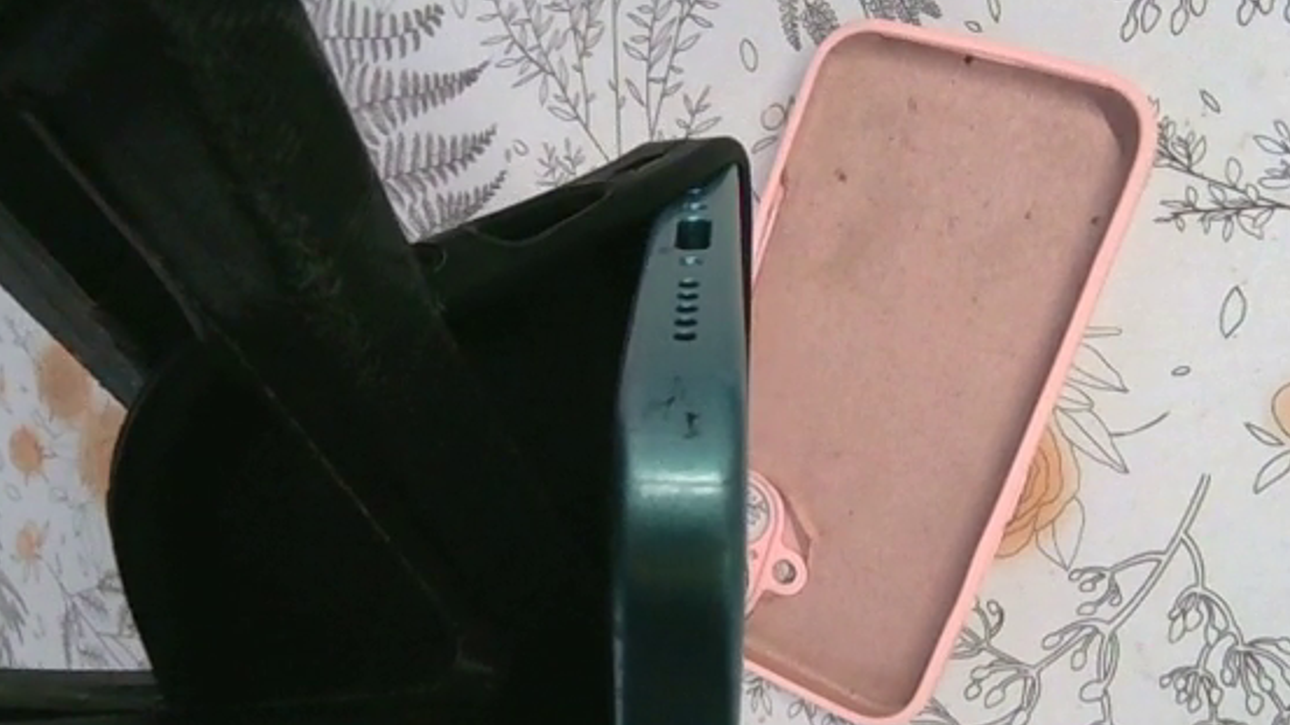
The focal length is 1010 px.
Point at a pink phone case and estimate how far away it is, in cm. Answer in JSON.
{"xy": [962, 162], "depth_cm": 22.1}
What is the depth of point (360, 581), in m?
0.073
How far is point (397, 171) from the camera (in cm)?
29.7
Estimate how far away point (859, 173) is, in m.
0.232
